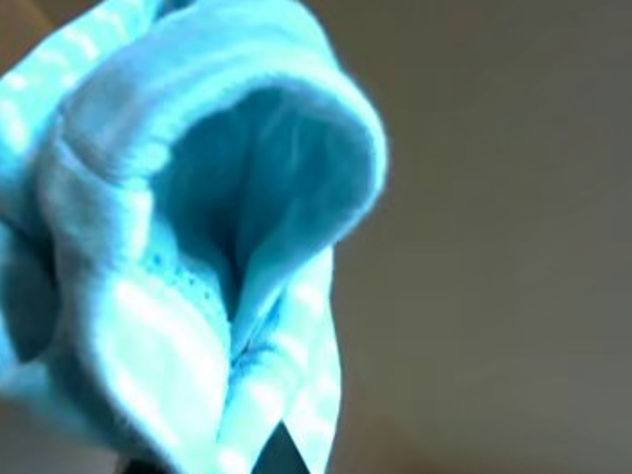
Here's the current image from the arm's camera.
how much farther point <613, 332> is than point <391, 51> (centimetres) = 18
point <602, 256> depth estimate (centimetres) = 42
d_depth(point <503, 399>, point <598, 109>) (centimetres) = 28
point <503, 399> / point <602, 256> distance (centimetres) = 24
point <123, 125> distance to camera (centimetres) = 7
